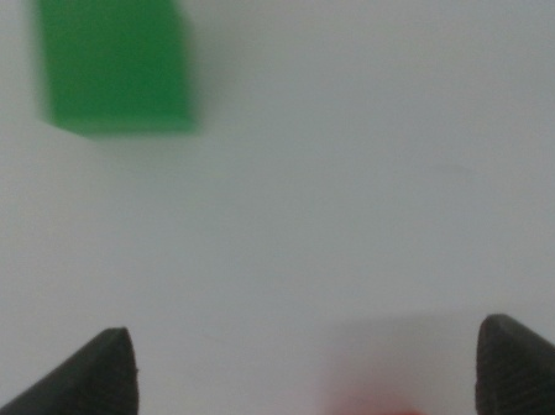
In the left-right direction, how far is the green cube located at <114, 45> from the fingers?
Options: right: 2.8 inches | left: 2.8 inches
left: 2.8 inches
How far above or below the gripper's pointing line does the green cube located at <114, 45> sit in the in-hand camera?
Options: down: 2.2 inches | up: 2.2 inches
up: 2.2 inches
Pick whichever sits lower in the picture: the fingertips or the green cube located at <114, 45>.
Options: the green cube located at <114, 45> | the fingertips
the fingertips
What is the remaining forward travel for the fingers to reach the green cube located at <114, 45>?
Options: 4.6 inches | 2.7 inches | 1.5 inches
4.6 inches
